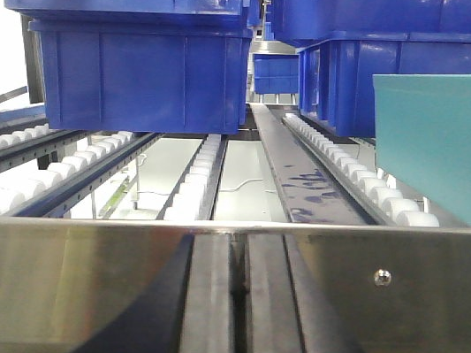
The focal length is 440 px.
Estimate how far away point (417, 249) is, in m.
0.221
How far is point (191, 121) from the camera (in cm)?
72.3
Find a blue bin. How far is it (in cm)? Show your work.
Location: (115, 77)
Edge pixels: (44, 74), (246, 80)
Size in pixels = sqrt((246 - 44)**2 + (80 - 74)**2) = 202 px
Actual size ~ 32.0 cm
Distance = focal length * actual size / size in pixels = 440 * 32.0 / 202 = 69.7 cm
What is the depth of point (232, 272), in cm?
9.7
